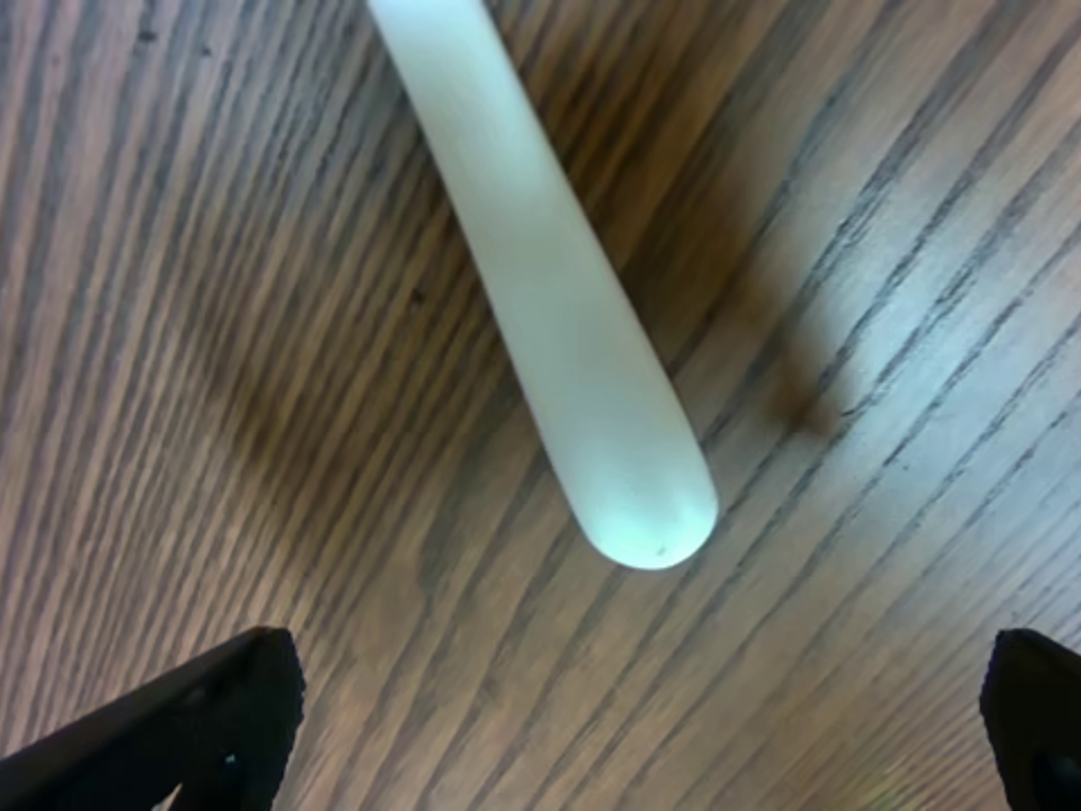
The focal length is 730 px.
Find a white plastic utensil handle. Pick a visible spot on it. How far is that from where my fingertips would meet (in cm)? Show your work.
Where the fingertips would meet: pixel (629, 671), depth: about 9.5 cm
White plastic utensil handle: pixel (615, 429), depth: about 10.3 cm
Forward = object depth - fingertip depth = 10.3 - 9.5 = 0.8 cm
Right of the fingertips: about -0.2 cm
Down from the fingertips: about -3.1 cm
Distance = sqrt(forward^2 + right^2 + down^2) = sqrt(0.8^2 + (-0.2)^2 + (-3.1)^2) = 3.2 cm
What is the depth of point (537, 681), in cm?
14.0
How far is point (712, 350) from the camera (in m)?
0.11
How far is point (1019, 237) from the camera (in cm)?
10.4
